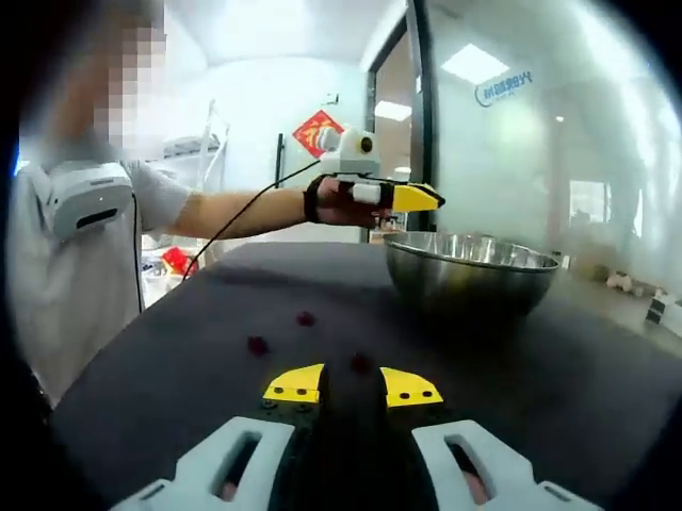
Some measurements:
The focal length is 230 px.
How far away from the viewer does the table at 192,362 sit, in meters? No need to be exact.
0.13 m
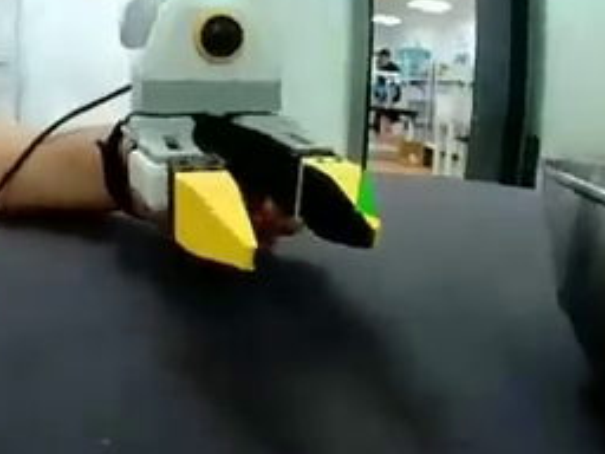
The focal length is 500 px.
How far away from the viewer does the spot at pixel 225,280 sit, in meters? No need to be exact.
0.27 m
